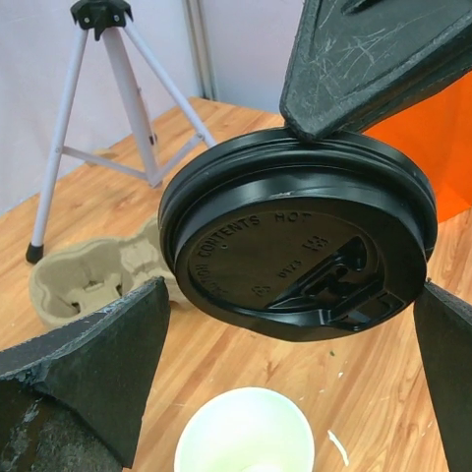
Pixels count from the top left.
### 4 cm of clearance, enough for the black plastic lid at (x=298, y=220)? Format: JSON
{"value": false}

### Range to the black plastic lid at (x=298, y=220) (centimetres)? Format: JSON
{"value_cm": 11.4}

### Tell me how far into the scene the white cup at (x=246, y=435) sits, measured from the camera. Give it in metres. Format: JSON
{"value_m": 0.322}

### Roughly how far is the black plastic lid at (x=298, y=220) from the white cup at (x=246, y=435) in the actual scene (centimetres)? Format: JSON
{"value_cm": 26.1}

